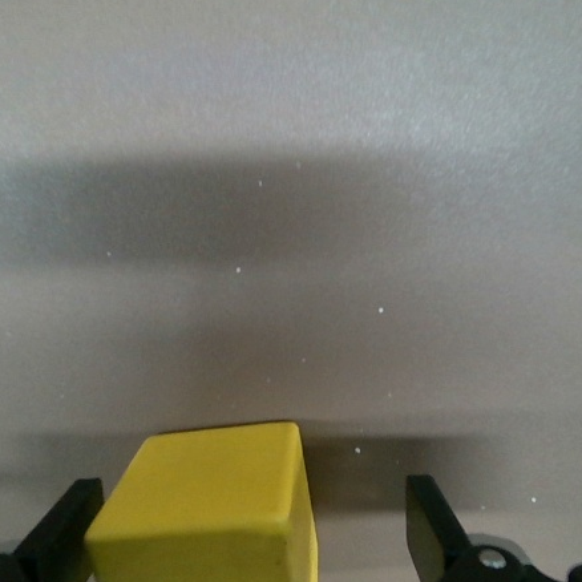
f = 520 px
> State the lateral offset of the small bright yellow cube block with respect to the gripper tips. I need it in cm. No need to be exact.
Estimate: 1 cm to the left.
